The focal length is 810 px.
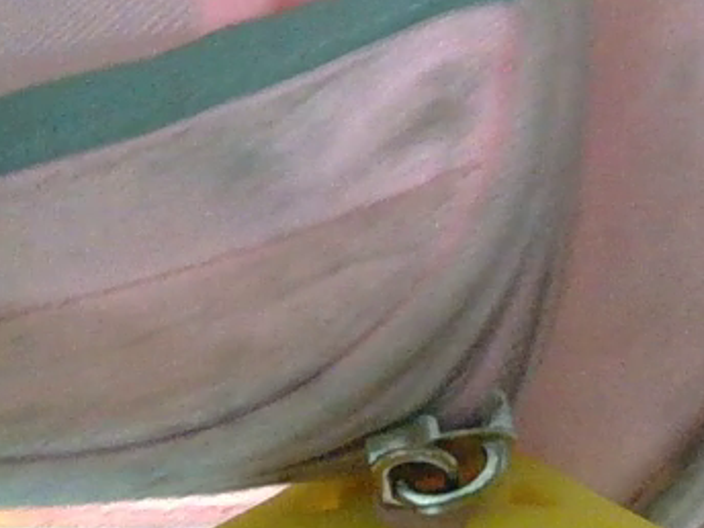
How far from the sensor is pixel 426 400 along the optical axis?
0.087m

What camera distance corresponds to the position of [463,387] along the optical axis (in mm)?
88

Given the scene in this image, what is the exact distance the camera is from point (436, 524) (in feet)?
0.257

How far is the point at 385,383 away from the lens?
0.085 m

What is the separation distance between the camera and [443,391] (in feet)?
0.288

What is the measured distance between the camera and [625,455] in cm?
10.7

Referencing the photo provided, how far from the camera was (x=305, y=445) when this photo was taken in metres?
0.085

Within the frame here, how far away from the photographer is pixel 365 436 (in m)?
0.085
